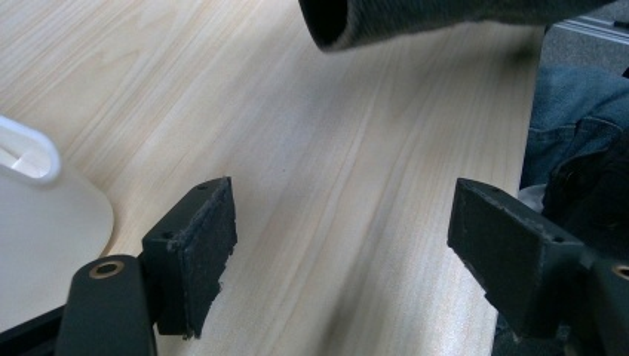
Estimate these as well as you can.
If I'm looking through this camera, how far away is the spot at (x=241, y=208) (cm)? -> The spot at (x=241, y=208) sits about 15.9 cm away.
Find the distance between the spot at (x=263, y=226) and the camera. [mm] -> I'd say 155 mm.
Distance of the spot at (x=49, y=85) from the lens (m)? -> Somewhere near 0.195 m.
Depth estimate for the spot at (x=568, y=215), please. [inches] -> About 9.8 in from the camera.
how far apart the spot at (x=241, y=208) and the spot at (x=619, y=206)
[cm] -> The distance is about 25.9 cm.
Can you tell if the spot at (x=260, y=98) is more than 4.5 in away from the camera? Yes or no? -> yes
